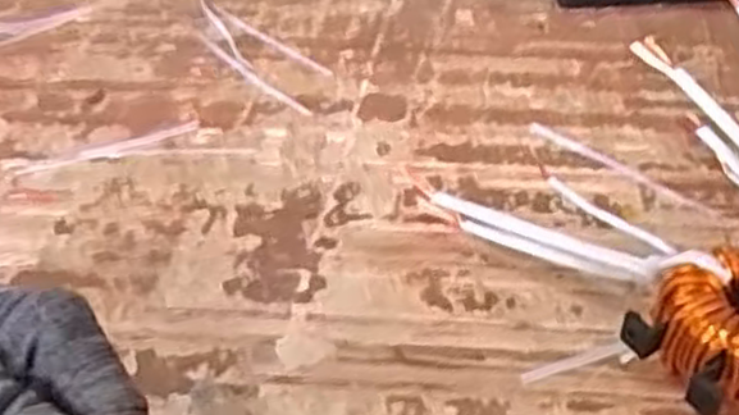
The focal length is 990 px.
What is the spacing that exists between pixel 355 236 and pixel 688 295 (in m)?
0.209

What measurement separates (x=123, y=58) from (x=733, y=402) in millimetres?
528

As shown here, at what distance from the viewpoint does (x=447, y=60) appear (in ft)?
2.453

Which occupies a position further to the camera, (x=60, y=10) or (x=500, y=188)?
(x=60, y=10)

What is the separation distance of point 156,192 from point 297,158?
91 millimetres

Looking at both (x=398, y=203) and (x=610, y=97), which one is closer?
(x=398, y=203)

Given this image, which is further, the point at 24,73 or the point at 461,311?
the point at 24,73

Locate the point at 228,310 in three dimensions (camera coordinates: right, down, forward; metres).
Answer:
(-0.076, 0.056, 0.560)

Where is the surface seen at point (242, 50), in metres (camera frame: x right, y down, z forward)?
(-0.097, -0.122, 0.781)

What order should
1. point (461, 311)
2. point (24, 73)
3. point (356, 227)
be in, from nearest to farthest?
point (461, 311), point (356, 227), point (24, 73)

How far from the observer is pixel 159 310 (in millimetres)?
565

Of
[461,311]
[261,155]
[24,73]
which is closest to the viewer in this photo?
[461,311]

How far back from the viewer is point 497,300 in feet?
1.805

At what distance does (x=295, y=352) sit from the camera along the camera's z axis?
1.747 feet

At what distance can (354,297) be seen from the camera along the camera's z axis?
562 millimetres

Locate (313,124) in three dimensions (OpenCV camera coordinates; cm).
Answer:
(-3.8, -5.8, 69.9)

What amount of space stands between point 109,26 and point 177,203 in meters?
0.246

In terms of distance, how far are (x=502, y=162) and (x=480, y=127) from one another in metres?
0.043

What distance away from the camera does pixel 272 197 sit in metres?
0.633

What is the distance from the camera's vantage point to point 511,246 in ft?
1.900

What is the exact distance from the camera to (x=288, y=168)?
0.659 meters

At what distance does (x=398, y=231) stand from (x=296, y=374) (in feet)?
0.402

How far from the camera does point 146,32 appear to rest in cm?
81.0
